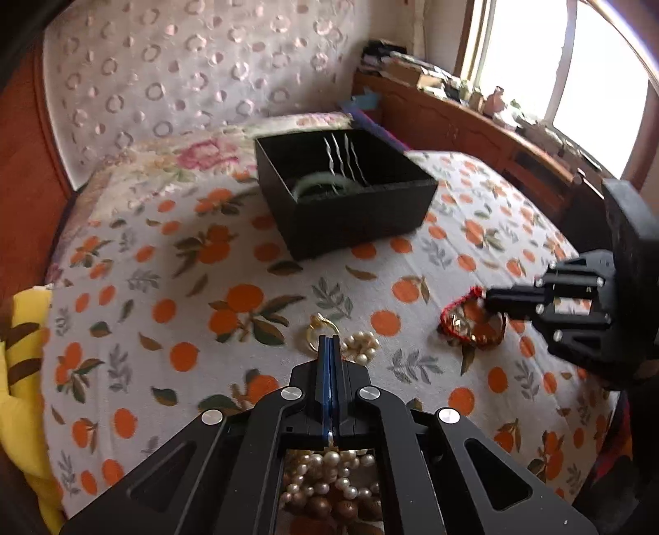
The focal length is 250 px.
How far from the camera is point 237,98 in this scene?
1457 millimetres

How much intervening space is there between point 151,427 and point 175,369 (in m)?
0.043

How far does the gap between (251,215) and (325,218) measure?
0.092 m

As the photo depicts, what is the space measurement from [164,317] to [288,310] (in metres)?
0.092

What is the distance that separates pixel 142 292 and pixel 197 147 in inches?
40.67

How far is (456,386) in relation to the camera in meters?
0.142

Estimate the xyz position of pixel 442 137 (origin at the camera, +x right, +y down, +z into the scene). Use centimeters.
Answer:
(70.1, -88.6, 128.0)

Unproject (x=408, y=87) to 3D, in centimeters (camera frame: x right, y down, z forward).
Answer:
(54.2, -131.8, 129.3)

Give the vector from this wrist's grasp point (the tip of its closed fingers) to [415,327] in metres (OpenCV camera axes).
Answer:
(0.061, -0.002, 0.037)

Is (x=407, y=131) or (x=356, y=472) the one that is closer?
(x=356, y=472)

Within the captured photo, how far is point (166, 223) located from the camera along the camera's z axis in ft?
0.691

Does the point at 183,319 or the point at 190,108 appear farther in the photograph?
the point at 190,108

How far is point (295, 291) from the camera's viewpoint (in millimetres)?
178

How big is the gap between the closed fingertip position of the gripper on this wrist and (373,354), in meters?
0.038

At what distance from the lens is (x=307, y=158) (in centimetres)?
24.6

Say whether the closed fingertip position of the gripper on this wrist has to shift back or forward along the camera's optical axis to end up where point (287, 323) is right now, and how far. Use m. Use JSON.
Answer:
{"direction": "forward", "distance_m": 0.031}

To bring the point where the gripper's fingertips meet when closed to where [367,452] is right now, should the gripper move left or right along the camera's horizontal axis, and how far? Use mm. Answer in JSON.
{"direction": "right", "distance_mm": 21}

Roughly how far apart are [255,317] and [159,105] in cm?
200.4

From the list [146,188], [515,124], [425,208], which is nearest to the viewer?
[425,208]

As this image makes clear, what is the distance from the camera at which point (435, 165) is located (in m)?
0.338

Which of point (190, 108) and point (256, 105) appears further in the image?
point (256, 105)

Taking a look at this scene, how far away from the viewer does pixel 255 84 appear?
1.437 meters

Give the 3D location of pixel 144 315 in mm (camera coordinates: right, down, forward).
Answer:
(-137, 26, 151)

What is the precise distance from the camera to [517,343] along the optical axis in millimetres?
163

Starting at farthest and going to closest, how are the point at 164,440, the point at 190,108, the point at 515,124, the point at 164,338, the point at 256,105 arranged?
the point at 256,105 > the point at 190,108 > the point at 515,124 > the point at 164,338 > the point at 164,440

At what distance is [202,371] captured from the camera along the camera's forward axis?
135mm

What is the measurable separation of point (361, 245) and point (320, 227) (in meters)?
0.051
